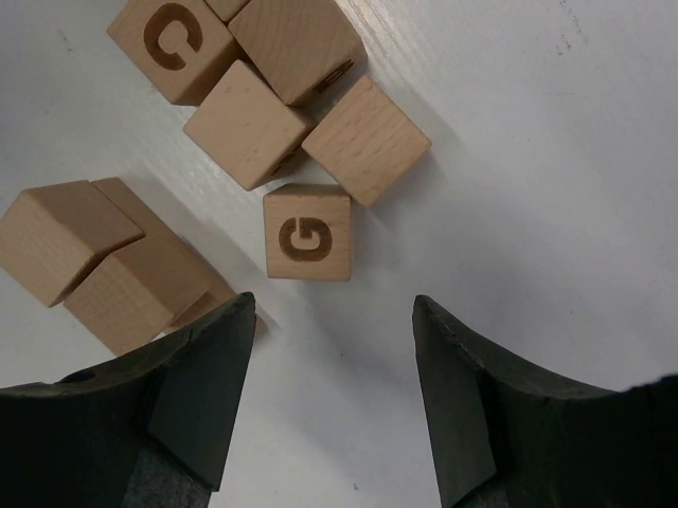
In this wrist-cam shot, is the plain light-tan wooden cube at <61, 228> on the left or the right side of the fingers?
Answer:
That's left.
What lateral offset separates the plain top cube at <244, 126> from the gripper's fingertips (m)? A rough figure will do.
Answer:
I'd say 0.03 meters to the left.
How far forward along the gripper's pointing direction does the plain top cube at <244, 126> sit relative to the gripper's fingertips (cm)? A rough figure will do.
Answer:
Around 3 centimeters to go.
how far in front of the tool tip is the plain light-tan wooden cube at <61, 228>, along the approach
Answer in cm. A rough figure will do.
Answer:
Estimated 1 centimeter.
